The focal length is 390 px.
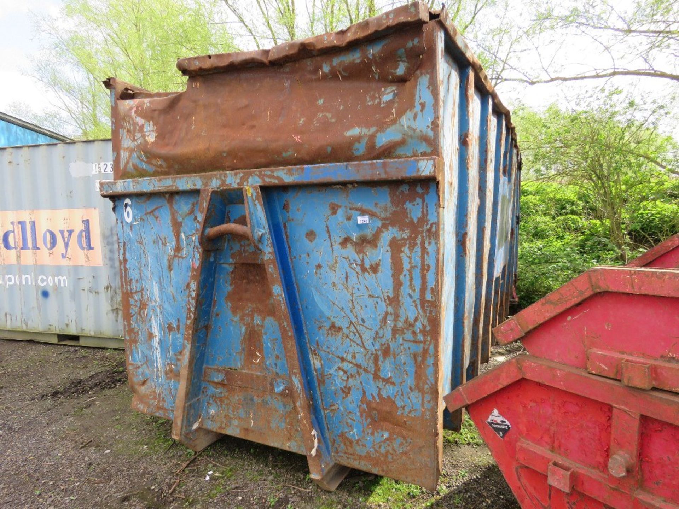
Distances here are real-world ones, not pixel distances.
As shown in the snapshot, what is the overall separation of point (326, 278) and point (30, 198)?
5.30 metres

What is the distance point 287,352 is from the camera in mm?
2027

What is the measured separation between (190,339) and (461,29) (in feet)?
36.2

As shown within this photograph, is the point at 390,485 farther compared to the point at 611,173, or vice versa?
the point at 611,173

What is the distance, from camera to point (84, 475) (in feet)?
8.31

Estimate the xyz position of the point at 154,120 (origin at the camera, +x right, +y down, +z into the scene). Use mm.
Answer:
(-1146, -833, 2420)

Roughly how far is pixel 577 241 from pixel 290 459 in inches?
342

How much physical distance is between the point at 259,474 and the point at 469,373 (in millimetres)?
1516

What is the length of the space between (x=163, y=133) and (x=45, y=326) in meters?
4.59

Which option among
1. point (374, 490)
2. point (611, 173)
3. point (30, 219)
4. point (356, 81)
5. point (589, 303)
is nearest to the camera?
point (589, 303)

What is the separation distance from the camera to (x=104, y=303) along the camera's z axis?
5.11 m

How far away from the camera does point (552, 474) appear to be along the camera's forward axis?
1.60 metres

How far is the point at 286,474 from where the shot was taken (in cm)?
239

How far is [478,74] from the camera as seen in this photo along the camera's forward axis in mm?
2363

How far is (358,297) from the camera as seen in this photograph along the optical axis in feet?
6.39

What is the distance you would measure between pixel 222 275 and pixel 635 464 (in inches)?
81.2

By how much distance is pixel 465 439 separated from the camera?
104 inches

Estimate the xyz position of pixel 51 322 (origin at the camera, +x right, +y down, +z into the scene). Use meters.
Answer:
(-3.97, 0.94, 5.38)

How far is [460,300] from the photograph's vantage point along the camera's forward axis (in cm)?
221

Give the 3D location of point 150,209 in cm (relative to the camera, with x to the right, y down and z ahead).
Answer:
(-120, -29, 248)

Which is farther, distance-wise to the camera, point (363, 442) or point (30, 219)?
point (30, 219)

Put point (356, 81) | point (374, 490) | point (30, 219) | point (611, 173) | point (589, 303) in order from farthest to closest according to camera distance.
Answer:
point (611, 173), point (30, 219), point (374, 490), point (356, 81), point (589, 303)
